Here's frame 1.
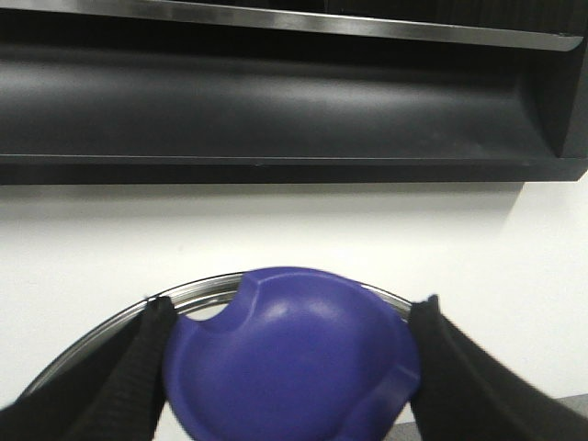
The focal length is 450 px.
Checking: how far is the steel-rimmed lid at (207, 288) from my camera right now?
approximately 7.1 in
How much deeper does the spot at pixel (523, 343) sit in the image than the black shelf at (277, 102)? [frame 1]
approximately 6.7 in
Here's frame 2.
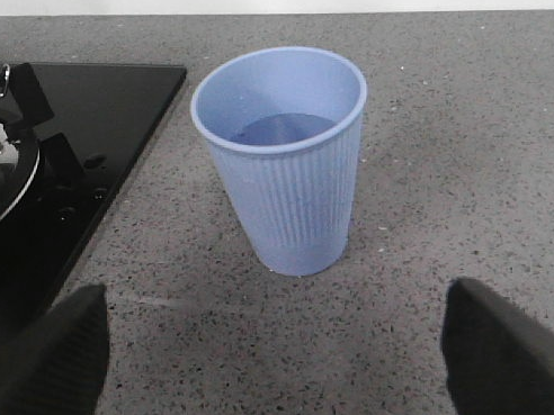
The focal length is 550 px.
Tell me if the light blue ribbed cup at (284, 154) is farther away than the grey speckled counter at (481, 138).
no
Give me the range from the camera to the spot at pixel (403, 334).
approximately 11.1 in
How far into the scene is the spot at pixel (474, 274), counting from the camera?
approximately 11.8 in
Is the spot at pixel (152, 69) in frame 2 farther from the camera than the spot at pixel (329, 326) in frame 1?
yes
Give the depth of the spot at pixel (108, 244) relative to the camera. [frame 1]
approximately 16.0 in
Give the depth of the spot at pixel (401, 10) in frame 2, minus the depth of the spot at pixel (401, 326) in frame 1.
15.8 in
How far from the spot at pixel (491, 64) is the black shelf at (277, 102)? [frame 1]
approximately 8.4 in
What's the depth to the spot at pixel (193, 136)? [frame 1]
approximately 14.0 in
